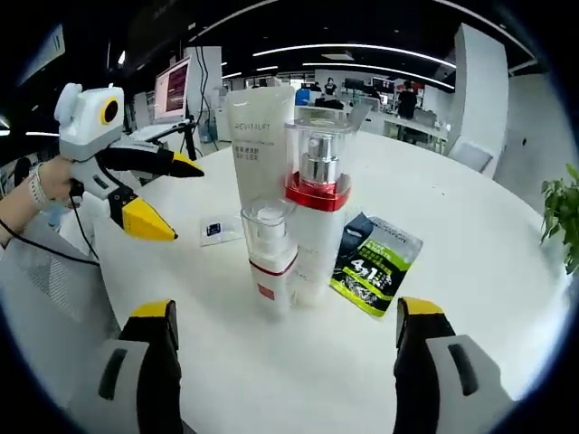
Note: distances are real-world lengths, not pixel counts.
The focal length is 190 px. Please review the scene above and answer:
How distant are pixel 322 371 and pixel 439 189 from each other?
50.7cm

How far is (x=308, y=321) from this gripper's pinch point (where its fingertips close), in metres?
0.063

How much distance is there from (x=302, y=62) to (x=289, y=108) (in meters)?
5.756

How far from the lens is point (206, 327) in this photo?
0.158m

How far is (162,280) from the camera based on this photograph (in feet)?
0.658

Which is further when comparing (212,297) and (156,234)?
(212,297)

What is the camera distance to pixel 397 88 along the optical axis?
320.2cm

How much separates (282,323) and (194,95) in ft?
14.868

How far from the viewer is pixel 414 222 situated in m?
0.284

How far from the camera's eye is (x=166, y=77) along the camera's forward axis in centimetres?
50.3

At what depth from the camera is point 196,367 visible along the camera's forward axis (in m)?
0.122

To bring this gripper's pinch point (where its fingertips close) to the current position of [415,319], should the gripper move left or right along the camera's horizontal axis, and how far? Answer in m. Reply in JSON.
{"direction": "right", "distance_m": 0.052}

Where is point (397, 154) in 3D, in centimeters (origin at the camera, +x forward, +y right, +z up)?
(61.0, 41.9, 24.0)

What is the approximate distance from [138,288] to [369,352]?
27.9 centimetres

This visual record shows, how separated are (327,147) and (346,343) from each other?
0.546 feet

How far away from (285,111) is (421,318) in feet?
0.447

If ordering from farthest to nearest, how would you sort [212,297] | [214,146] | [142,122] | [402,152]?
[142,122]
[214,146]
[402,152]
[212,297]

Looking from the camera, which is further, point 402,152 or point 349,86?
point 349,86

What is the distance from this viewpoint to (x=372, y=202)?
1.107 feet

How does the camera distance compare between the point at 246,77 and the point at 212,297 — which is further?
the point at 246,77

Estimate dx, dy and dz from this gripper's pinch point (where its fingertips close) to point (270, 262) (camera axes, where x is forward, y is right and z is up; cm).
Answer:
(-1.2, -2.1, 2.8)

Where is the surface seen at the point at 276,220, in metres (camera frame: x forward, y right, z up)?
(0.103, -0.006, -0.001)

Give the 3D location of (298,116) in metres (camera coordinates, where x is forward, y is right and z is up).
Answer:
(2.359, 0.169, 1.388)

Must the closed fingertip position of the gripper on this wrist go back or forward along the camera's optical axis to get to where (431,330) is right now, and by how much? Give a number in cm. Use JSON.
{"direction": "back", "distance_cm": 7.1}

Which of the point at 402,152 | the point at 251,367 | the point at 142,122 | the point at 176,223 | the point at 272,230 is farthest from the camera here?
the point at 142,122

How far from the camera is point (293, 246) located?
0.401ft

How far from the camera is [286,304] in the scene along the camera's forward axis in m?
0.153
